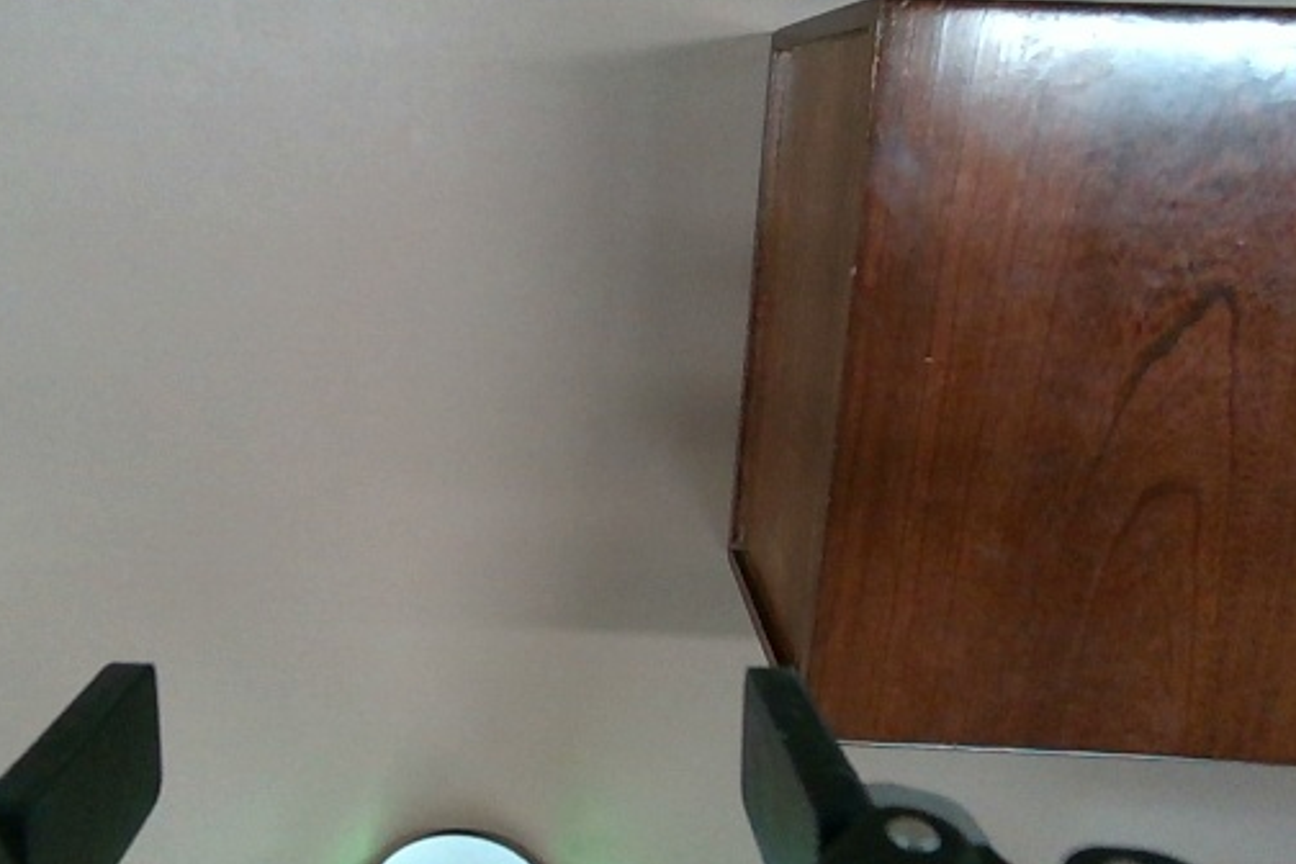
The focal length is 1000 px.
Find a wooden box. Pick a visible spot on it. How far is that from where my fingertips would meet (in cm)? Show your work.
Where the fingertips would meet: at (449, 719), depth ≈ 16.4 cm
Wooden box: at (1032, 510), depth ≈ 44.7 cm
Ahead = object depth - fingertip depth = 44.7 - 16.4 = 28.3 cm
Right of the fingertips ≈ 24.5 cm
Down from the fingertips ≈ 1.3 cm
Total distance = sqrt(ahead^2 + right^2 + down^2) = sqrt(28.3^2 + 24.5^2 + 1.3^2) = 37.5 cm
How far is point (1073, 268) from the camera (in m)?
0.422
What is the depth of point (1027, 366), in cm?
43.2
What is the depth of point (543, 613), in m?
0.701
